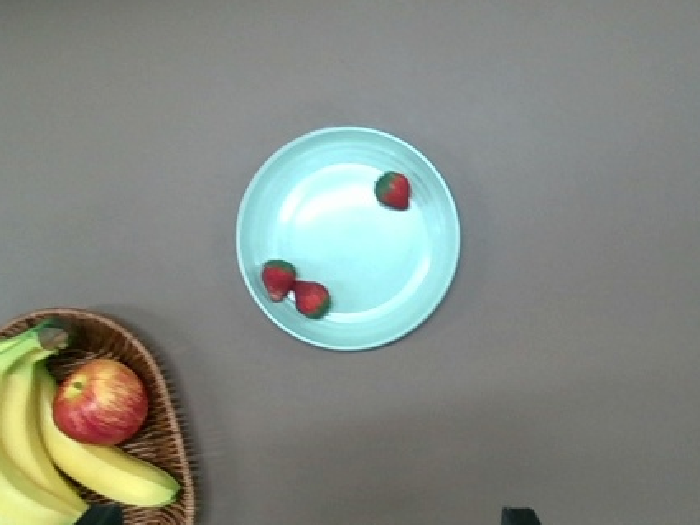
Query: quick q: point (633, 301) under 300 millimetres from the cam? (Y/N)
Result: N
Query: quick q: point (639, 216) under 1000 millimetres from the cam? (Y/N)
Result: Y
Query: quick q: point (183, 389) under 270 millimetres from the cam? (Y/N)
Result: N
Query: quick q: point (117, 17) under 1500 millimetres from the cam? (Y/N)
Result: Y
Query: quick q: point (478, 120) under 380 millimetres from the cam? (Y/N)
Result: N
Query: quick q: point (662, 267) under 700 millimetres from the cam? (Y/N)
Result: Y
